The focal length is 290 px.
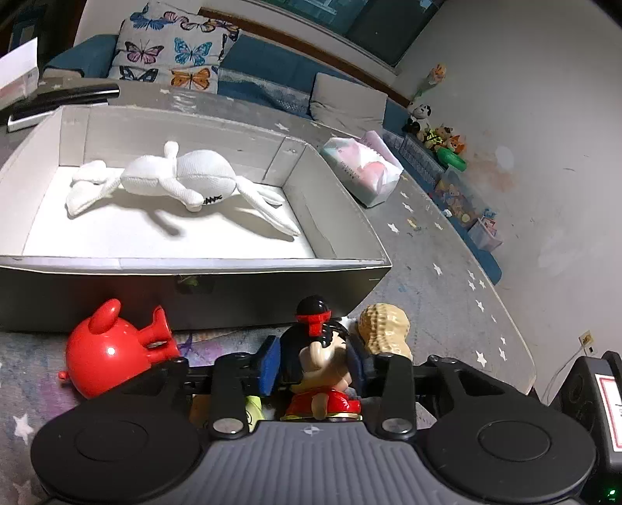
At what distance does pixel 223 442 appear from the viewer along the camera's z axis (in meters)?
0.054

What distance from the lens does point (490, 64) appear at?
1.550 meters

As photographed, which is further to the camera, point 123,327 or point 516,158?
point 516,158

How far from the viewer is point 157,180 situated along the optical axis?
195mm

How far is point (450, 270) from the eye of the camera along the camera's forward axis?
1.462 ft

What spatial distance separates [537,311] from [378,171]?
1.836 metres

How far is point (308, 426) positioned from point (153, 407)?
4.0 centimetres

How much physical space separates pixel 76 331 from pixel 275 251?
18.7 cm

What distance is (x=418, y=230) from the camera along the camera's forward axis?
1.571ft

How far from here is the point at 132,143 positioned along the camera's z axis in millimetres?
214

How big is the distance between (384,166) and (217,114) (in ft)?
0.929

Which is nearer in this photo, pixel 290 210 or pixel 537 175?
pixel 290 210

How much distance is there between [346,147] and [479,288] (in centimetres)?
34.7

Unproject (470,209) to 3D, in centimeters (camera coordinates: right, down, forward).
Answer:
(102.7, -41.2, 165.3)

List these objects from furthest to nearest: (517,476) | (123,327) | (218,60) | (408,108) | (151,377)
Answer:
(408,108) → (218,60) → (123,327) → (151,377) → (517,476)

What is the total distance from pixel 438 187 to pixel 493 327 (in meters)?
1.652

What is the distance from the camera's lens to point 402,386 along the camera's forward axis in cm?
8.0

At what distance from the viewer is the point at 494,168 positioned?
171.3 centimetres

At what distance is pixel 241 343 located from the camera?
19.2 cm

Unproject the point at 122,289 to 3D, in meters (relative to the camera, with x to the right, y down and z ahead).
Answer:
(-0.090, 0.008, 0.114)

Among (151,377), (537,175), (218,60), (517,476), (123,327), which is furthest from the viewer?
(537,175)

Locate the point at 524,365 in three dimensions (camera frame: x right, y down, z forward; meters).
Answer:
(0.383, 0.169, 0.400)

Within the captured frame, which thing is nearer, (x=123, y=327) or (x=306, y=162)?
(x=123, y=327)
